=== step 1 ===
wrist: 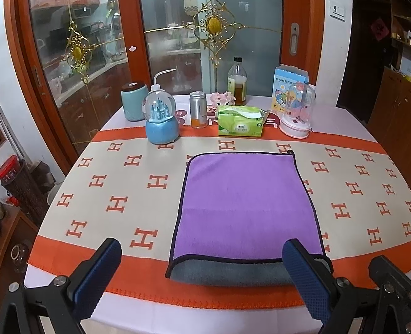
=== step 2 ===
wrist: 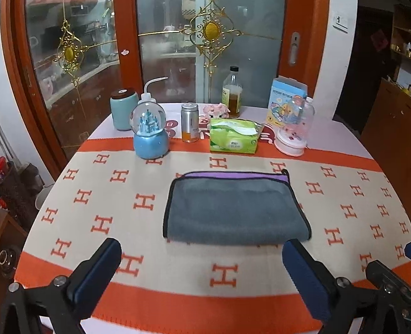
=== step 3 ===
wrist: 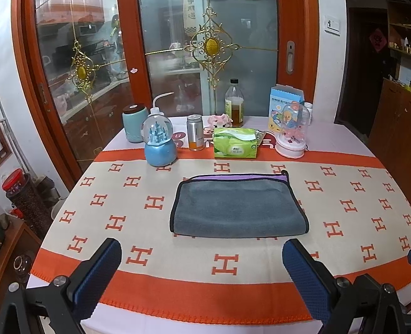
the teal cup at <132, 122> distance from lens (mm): 679
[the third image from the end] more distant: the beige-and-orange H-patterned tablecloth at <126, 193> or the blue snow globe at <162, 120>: blue snow globe
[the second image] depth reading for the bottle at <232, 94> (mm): 667
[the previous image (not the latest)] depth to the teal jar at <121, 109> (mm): 595
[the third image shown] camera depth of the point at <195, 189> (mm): 484
